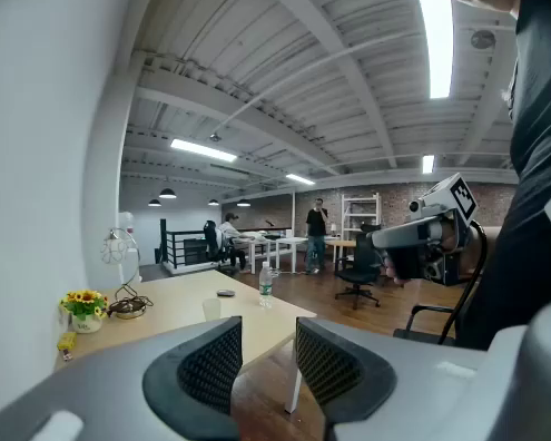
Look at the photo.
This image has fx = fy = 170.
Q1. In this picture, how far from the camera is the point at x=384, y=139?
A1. 2.59 metres

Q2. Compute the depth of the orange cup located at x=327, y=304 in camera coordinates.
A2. not found

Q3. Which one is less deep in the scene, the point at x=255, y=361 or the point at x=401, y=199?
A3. the point at x=255, y=361

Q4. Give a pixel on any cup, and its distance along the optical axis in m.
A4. x=213, y=309, 0.60 metres

